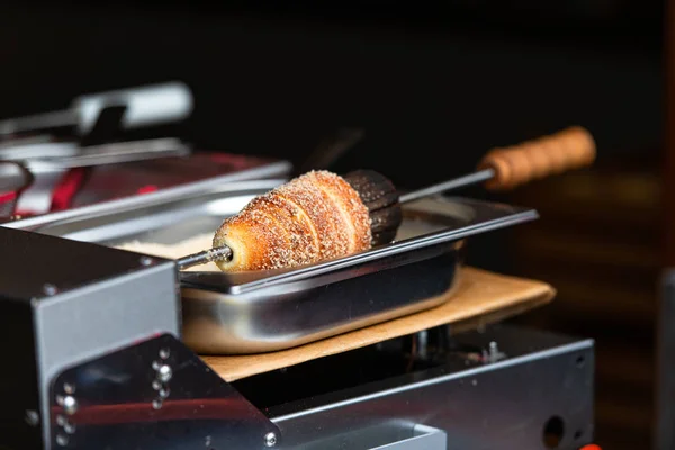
Operator: distance camera the metal skewer rod at x=488, y=171
Robot: 1.63m
Operator: How much farther from the camera is the metal handle at x=137, y=105 than the wooden cutting board at x=456, y=312?
Robot: 0.59m
Operator: Distance of the rectangular metal pan at x=303, y=288 from the lens?
Robot: 1.35m
Operator: Estimate depth: point x=369, y=385.
Robot: 1.41m
Operator: I need the actual distance from point x=359, y=272 to the rectangular metal pan at x=303, y=288, not the on-screen one.
Robot: 0.05m
Operator: Estimate the real-world distance between the wooden cutting board at x=456, y=312 and the metal handle at x=137, y=105.
Robot: 0.70m
Operator: Please estimate how far point x=369, y=385 lies from the metal skewer rod at x=488, y=171.
Robot: 0.29m
